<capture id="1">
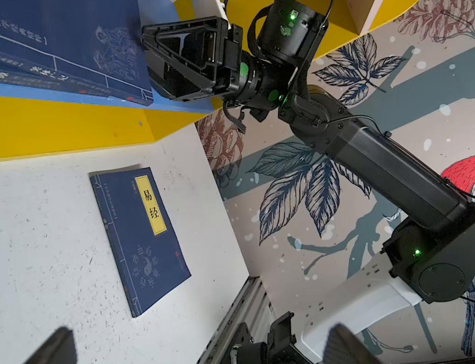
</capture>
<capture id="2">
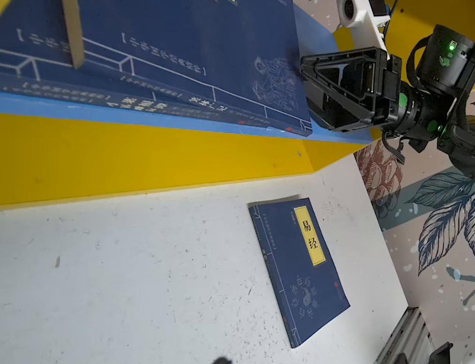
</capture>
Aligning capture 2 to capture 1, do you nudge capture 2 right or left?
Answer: Left
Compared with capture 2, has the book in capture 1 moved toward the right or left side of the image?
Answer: Left
